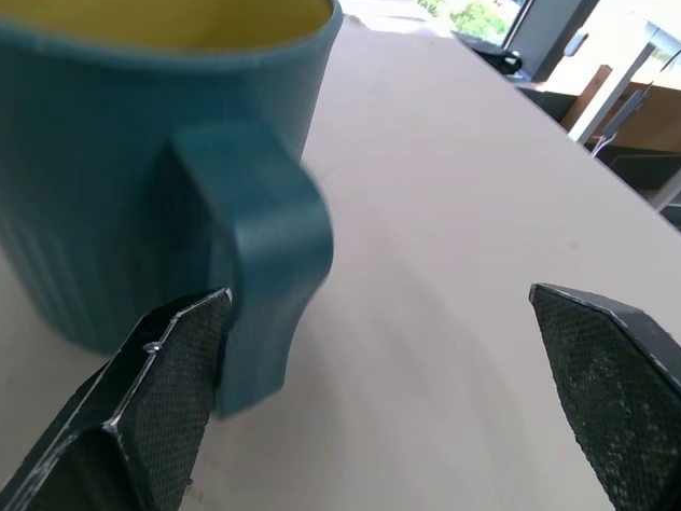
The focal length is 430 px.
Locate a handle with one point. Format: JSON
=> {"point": [262, 249]}
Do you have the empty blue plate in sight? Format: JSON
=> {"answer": false}
